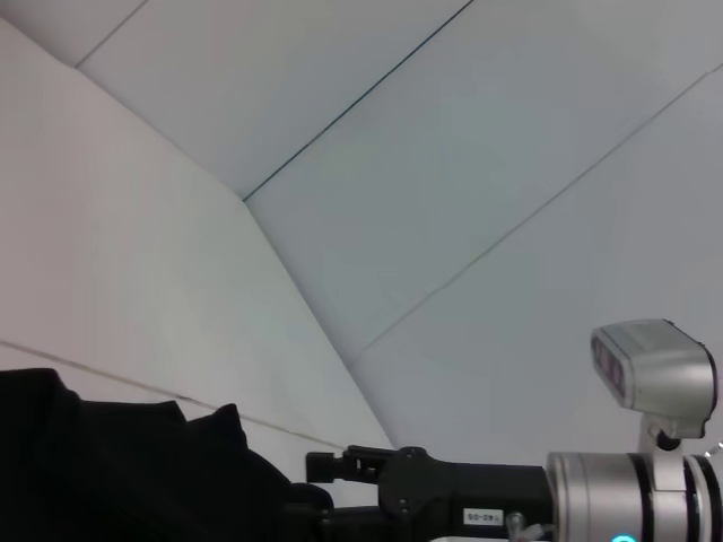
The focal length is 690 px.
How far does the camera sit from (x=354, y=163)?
1166 mm

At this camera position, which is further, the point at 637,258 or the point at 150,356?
the point at 637,258

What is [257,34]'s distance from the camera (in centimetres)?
100.6

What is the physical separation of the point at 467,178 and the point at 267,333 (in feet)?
1.384

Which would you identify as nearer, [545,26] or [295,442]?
[295,442]

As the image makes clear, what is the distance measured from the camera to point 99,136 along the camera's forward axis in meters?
0.814

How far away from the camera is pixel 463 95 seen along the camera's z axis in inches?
43.26

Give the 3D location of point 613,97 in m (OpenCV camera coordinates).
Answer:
(0.371, -0.255, 0.992)

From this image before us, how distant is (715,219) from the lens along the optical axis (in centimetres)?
89.6

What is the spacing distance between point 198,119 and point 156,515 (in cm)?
77.3

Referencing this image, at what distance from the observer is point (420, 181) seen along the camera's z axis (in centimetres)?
109.9

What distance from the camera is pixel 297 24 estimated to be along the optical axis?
1.024m

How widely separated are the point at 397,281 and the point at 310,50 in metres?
0.383

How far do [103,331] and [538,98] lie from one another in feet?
2.512

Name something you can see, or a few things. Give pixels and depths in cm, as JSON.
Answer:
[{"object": "shirt", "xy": [124, 474], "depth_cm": 41.4}]

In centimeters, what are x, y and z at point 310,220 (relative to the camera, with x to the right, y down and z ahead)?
(-7.5, -9.5, 117.9)

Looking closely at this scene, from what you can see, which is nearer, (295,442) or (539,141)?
(295,442)

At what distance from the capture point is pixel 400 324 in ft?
3.437
